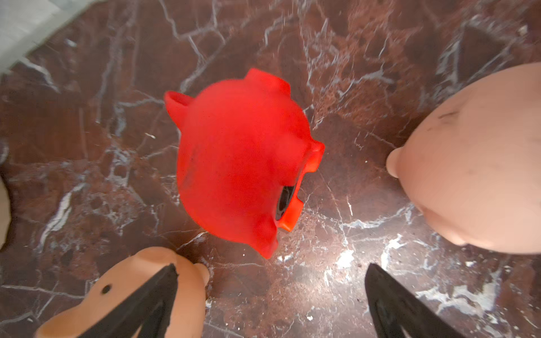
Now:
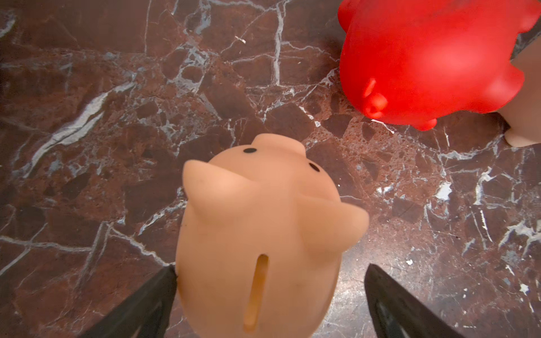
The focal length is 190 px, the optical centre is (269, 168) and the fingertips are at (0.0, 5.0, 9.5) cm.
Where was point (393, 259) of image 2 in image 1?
[294, 315]
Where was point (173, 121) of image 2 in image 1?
[114, 210]
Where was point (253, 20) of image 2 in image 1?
[158, 115]
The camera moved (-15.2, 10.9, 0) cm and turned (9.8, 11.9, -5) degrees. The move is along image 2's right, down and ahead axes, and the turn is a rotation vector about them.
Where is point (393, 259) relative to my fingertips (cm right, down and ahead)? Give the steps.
Match in image 1: (294, 315)
Lens distortion: small
Corrected for the turn = (294, 315) rotated by (-9.8, -11.9, 5) degrees = (238, 376)
Parallax in x = 238 − 393 = -155 px
Pixels from centre = 238 − 269 = -31 px
Depth = (focal length × move right − pixels from centre × move ahead) ÷ parallax = (190 × (-15.2) − (-31) × 0) ÷ (-155) = (-2888 − 0) ÷ (-155) = -2888 ÷ (-155) = 18.6 cm
Right of the camera ≈ 12.2 cm
Down from the camera ≈ 8.4 cm
Offset = (right, down, depth) − fingertips = (12.2, 8.4, 18.6) − (0.0, 5.0, 9.5) = (12.2, 3.4, 9.1) cm
Between the fingers? no
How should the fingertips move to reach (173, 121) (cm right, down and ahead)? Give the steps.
Match in image 1: (114, 210)
Lens distortion: small
Corrected for the turn = (114, 210) rotated by (-9.8, -11.9, 5) degrees = (15, 241)
Parallax in x = 15 − 173 = -158 px
Pixels from centre = 15 − 269 = -254 px
Depth = (focal length × move right − pixels from centre × move ahead) ÷ parallax = (190 × (-15.2) − (-254) × 0) ÷ (-158) = (-2888 − 0) ÷ (-158) = -2888 ÷ (-158) = 18.3 cm
Right of the camera ≈ -9.3 cm
Down from the camera ≈ -4.2 cm
Offset = (right, down, depth) − fingertips = (-9.3, -4.2, 18.3) − (0.0, 5.0, 9.5) = (-9.3, -9.2, 8.8) cm
Between the fingers? no
